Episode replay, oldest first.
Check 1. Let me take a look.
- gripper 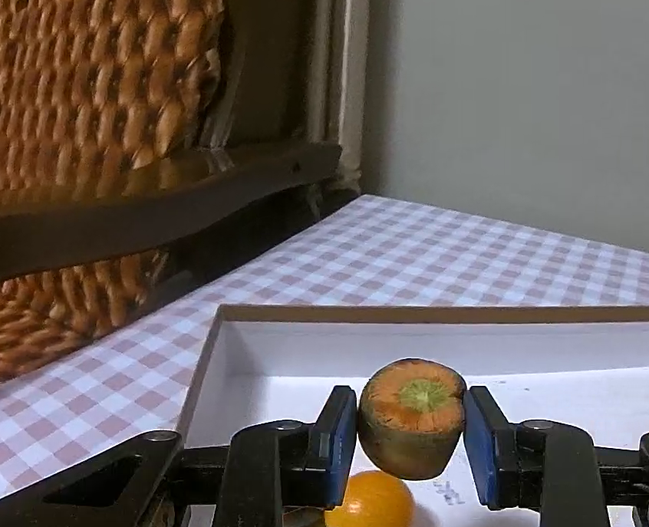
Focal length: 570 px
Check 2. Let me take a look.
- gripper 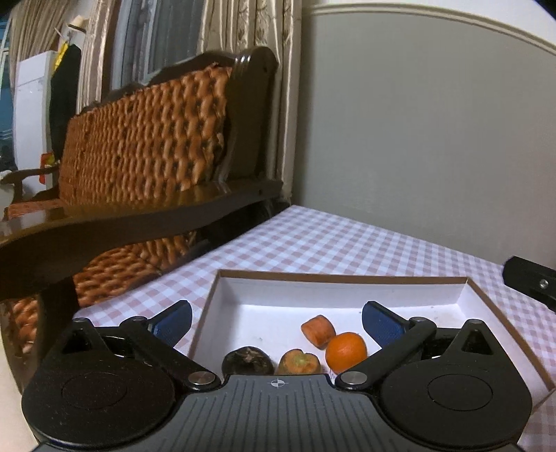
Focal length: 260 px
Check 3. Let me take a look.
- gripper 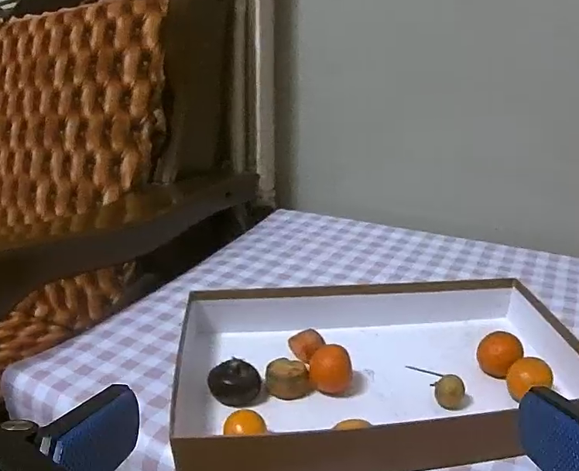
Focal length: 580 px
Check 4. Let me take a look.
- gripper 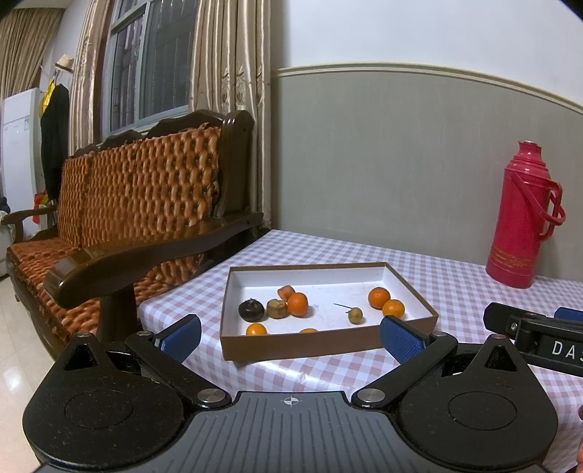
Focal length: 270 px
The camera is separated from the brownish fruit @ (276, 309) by 17.1 inches.
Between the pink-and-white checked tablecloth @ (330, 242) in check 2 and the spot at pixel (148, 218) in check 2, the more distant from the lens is the pink-and-white checked tablecloth @ (330, 242) in check 2.
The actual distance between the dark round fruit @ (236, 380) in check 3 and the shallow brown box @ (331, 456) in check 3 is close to 4.3 inches.
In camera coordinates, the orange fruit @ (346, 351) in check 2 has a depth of 7.2 inches.
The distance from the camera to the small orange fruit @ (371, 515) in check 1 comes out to 7.8 inches.
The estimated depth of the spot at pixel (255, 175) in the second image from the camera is 24.9 inches.
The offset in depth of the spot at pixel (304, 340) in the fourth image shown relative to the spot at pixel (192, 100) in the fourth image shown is -19.8 inches.
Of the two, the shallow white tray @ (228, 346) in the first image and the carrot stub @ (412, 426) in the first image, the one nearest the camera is the carrot stub.
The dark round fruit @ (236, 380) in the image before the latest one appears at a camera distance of 17.1 inches.
